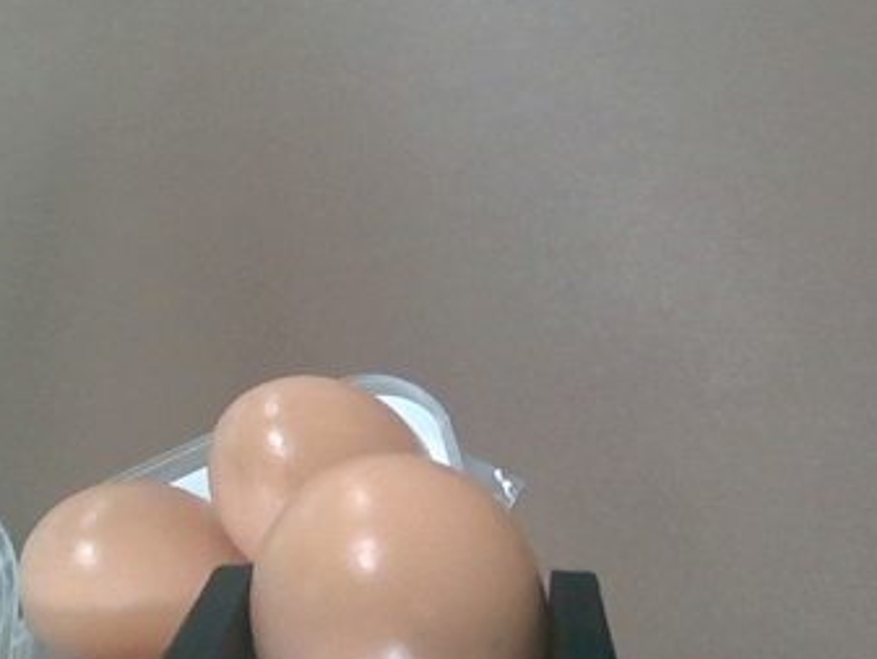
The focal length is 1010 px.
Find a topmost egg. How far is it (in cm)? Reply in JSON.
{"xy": [300, 423], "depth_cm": 19.6}
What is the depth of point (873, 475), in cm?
21.8
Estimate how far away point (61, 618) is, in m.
0.193
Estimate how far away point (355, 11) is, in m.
0.428
